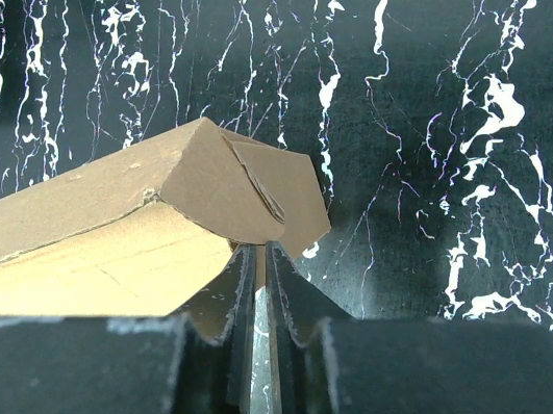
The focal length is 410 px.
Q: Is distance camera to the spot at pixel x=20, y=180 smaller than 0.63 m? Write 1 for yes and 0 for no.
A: 1
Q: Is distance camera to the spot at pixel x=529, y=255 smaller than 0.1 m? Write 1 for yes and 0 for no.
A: 0
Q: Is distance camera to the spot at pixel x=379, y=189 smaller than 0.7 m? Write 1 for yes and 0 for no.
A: 1
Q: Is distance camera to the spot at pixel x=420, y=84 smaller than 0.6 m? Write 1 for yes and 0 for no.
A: 1
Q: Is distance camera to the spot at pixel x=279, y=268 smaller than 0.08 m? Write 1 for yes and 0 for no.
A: 0
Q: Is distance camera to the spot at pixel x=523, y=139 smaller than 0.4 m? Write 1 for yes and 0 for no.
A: 1
